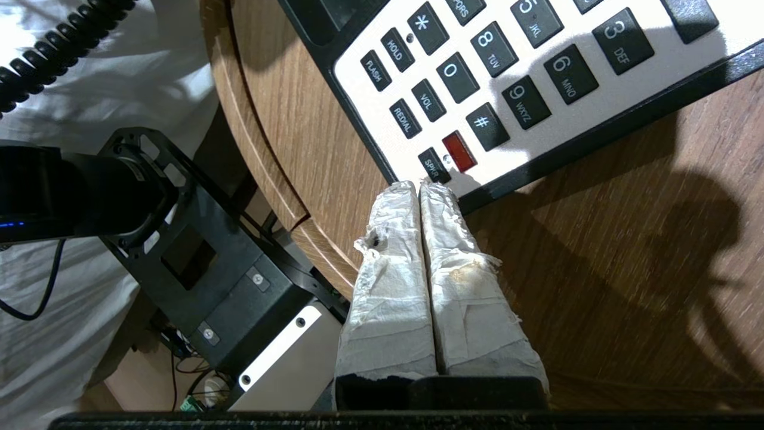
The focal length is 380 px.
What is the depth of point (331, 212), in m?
0.226
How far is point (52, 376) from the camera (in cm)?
95.9
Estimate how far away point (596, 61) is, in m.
0.112
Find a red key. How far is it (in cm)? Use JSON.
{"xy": [459, 151], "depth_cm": 14.4}
